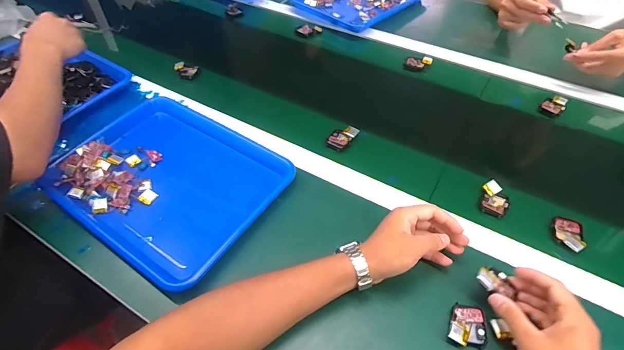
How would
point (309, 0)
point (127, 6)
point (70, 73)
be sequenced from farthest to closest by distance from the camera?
point (127, 6) → point (309, 0) → point (70, 73)

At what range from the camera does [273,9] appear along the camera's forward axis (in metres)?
0.923

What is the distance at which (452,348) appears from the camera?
40.3 cm

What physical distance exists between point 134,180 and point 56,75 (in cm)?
23.4

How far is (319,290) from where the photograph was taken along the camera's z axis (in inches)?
15.65

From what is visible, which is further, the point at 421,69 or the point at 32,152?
the point at 421,69

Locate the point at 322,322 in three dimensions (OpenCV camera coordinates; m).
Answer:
(0.012, 0.169, 0.412)

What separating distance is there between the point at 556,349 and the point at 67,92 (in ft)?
2.634

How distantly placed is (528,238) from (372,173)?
0.236 metres

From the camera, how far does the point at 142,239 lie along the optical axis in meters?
0.488

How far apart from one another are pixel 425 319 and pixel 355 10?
2.491 ft

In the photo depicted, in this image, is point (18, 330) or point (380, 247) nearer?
point (380, 247)

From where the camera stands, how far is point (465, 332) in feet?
1.308

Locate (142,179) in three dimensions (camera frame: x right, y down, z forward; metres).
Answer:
(-0.260, 0.007, 0.550)

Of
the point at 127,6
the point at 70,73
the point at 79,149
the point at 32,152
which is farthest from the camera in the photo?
the point at 127,6

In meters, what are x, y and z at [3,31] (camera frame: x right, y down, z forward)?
(-0.709, -0.331, 0.827)

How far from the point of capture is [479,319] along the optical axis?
413 millimetres

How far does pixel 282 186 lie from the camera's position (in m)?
0.525

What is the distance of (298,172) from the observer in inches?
21.19

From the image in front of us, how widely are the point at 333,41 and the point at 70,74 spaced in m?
0.560

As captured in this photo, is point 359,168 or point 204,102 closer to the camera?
point 359,168

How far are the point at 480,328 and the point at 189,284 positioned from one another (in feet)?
1.117

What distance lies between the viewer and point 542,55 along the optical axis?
3.194 feet
